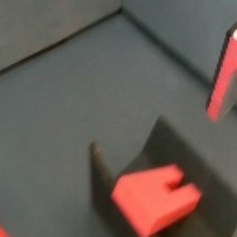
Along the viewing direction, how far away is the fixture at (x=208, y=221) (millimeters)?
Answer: Around 299 mm.
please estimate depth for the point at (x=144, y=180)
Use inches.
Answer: I'd estimate 10.2 in.
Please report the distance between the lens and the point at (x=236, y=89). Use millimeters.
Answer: 120 mm.
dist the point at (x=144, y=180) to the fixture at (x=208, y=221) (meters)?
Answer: About 0.089 m, straight-line.
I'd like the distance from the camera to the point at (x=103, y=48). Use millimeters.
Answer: 464 mm from the camera.
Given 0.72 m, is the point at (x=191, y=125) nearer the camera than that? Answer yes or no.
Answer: Yes.
